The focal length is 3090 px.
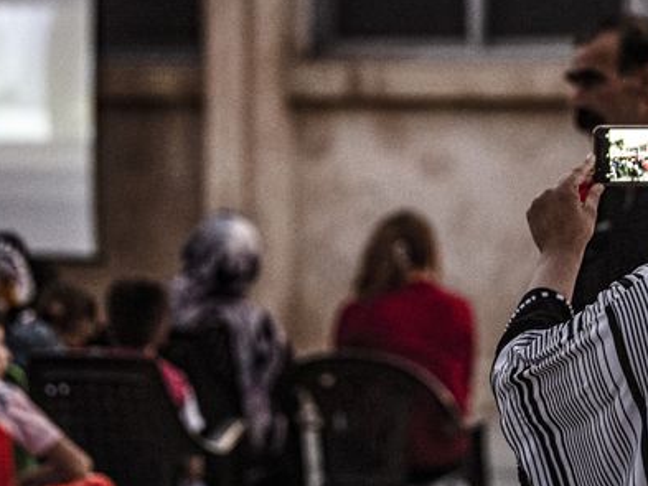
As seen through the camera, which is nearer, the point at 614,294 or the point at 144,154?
the point at 614,294

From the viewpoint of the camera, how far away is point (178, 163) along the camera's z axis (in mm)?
18263

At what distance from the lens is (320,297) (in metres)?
18.0

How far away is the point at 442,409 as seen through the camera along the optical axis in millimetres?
9946

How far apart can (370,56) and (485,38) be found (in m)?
0.69

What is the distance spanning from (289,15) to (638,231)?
38.7 feet

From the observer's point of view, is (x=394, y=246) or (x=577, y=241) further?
(x=394, y=246)

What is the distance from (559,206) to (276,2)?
13.4 metres

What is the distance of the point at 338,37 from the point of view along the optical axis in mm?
18343

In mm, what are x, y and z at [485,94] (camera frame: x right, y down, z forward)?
(924, -849, 17637)

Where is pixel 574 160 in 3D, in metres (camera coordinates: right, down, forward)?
(1.45, -0.48, 17.89)

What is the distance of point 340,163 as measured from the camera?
58.7 feet

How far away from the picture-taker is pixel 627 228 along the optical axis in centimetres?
612

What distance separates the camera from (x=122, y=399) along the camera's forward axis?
903cm

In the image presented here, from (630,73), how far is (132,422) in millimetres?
2247

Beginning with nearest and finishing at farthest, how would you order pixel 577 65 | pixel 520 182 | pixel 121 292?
pixel 577 65, pixel 121 292, pixel 520 182

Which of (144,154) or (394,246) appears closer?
(394,246)

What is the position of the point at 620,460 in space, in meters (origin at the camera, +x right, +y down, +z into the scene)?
(0.39, 0.29, 4.08)

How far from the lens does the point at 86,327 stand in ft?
32.7

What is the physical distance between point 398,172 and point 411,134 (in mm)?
234

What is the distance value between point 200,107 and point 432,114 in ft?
4.63

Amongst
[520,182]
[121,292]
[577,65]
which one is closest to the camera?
[577,65]

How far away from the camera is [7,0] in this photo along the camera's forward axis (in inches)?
708
